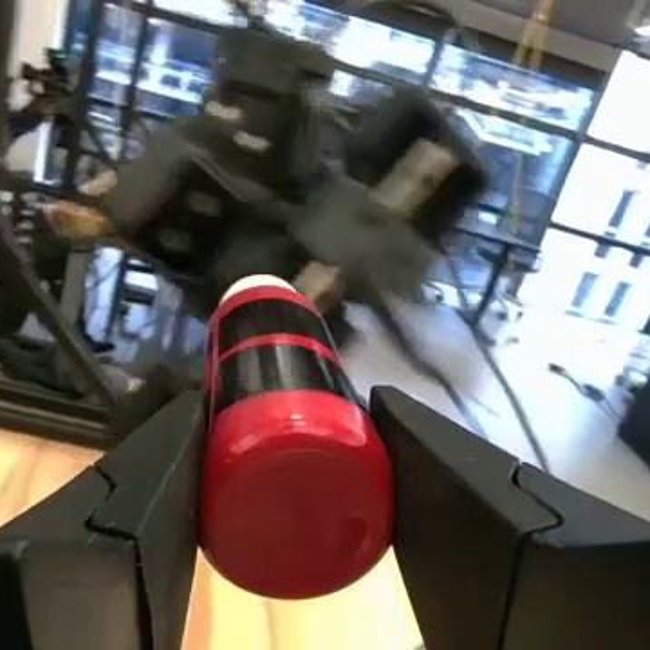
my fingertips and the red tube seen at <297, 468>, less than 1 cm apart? No.
